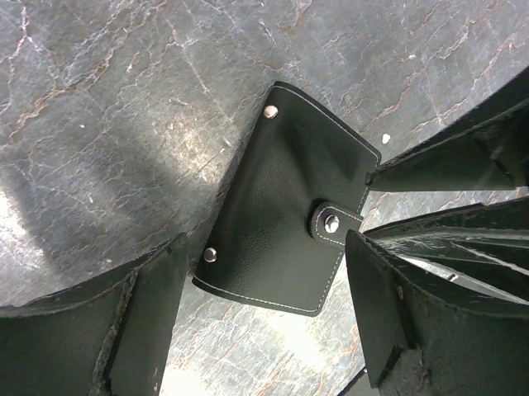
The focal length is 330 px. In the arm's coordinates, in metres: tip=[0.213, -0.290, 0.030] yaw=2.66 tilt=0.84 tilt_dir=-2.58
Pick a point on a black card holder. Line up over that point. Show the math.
Black card holder: at (274, 256)
Spot straight below the gripper: (256, 236)
Error right in the picture ≈ 0.010 m
Error up in the picture ≈ -0.011 m
Picture right, in the arm's axes = (cos(yaw), sin(yaw)) = (cos(2.66), sin(2.66)) = (-0.886, 0.463)
Picture up, in the arm's axes = (-sin(yaw), cos(yaw)) = (-0.463, -0.886)
Move = error right × picture right + error up × picture up = 0.010 × (-0.886, 0.463) + (-0.011) × (-0.463, -0.886) = (-0.004, 0.014) m
Target = tip + move = (0.213, -0.290) + (-0.004, 0.014) = (0.209, -0.276) m
Distance to move = √((-0.004)² + 0.014²) = 0.015 m
Lined up to begin with (within 0.02 m)? 0.015 < 0.02, so yes
